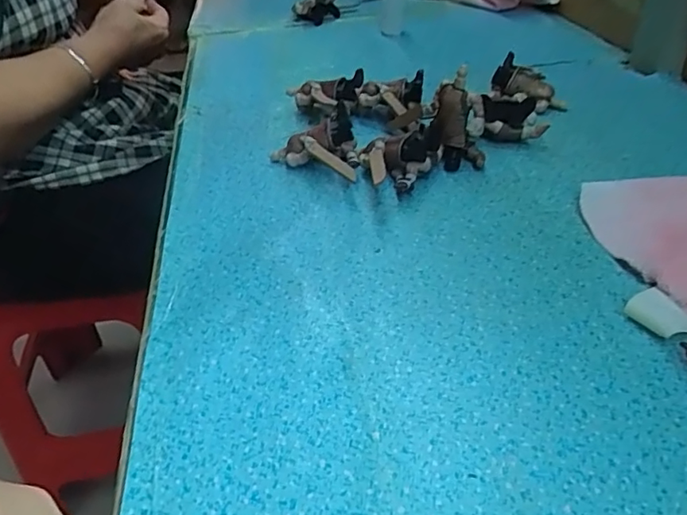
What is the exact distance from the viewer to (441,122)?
0.357 metres

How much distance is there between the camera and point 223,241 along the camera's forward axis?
31.9cm

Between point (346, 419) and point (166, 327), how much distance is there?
0.102 meters

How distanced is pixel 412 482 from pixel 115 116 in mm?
555

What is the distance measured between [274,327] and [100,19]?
483 mm

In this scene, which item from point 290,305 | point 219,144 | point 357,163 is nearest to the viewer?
point 290,305

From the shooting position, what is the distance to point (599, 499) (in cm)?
19.2

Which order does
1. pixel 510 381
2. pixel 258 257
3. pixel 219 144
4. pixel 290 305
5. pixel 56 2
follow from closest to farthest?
pixel 510 381
pixel 290 305
pixel 258 257
pixel 219 144
pixel 56 2

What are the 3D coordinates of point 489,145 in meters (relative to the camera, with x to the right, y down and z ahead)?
(0.102, -0.079, 0.385)

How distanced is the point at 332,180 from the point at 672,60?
13.77 inches

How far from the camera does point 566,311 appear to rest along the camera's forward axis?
0.263 m

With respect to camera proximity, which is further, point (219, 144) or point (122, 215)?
point (122, 215)

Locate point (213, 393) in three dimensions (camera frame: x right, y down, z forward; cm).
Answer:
(-5.6, 5.8, 23.6)

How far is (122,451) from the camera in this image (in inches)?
8.68

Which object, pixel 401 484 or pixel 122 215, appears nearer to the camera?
pixel 401 484

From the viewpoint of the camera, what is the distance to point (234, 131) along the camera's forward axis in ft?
1.419

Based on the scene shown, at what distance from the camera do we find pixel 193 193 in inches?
14.25

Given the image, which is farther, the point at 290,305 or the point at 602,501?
the point at 290,305

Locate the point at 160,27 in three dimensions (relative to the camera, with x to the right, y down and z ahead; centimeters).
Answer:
(-20.4, -25.6, 61.4)

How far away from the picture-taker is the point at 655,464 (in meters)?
0.201

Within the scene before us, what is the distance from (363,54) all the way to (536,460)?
453mm

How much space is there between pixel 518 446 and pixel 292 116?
313 mm

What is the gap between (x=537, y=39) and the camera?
0.545 m
